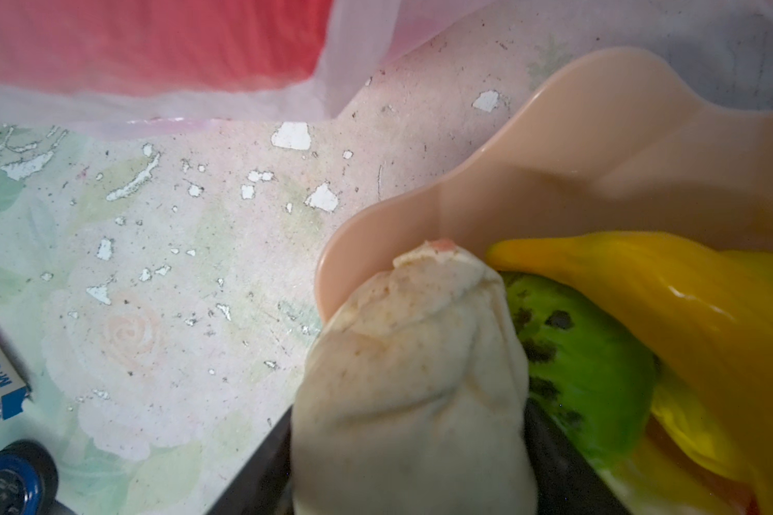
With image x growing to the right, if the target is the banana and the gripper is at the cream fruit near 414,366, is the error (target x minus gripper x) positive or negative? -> Positive
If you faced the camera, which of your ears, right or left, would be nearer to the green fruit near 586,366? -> Left
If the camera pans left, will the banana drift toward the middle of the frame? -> No
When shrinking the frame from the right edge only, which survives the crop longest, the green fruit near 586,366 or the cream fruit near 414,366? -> The cream fruit
